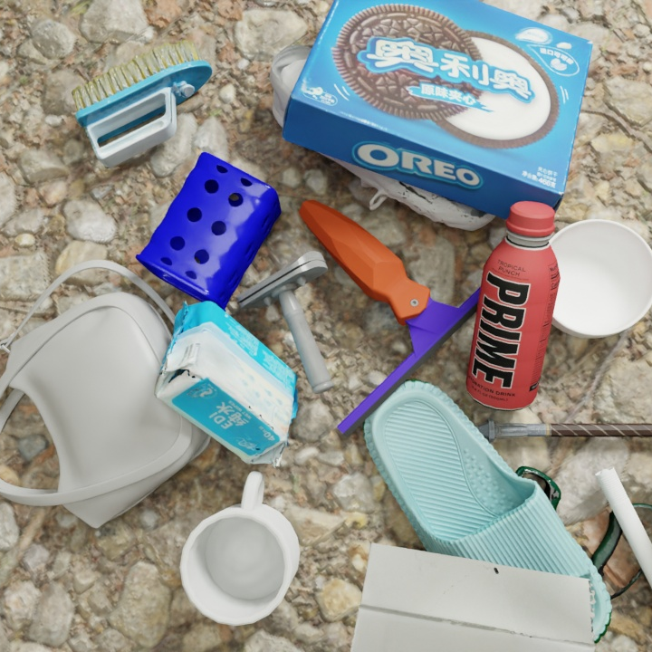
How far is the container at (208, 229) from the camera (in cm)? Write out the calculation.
Edges: (245, 173), (177, 289)
Actual size across the line of sight ≈ 12.3 cm
Size in the image = sqrt((245 - 177)^2 + (289 - 173)^2) = 134 px
Focal length ≈ 830 px
Distance from the camera = focal length * actual size / size in the image = 830 * 12.3 / 134 = 76.2 cm
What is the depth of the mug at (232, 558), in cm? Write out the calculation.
Edges: (286, 518), (196, 608)
Actual size across the line of sight ≈ 11.0 cm
Size in the image = sqrt((286 - 196)^2 + (608 - 518)^2) = 127 px
Distance from the camera = focal length * actual size / size in the image = 830 * 11.0 / 127 = 71.9 cm
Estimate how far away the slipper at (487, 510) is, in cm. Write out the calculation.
Edges: (373, 412), (602, 634)
Actual size across the line of sight ≈ 27.2 cm
Size in the image = sqrt((602 - 373)^2 + (634 - 412)^2) = 319 px
Distance from the camera = focal length * actual size / size in the image = 830 * 27.2 / 319 = 70.8 cm
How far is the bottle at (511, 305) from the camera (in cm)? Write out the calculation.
Edges: (534, 202), (498, 409)
Actual size across the line of sight ≈ 17.7 cm
Size in the image = sqrt((534 - 498)^2 + (409 - 202)^2) = 210 px
Distance from the camera = focal length * actual size / size in the image = 830 * 17.7 / 210 = 70.0 cm
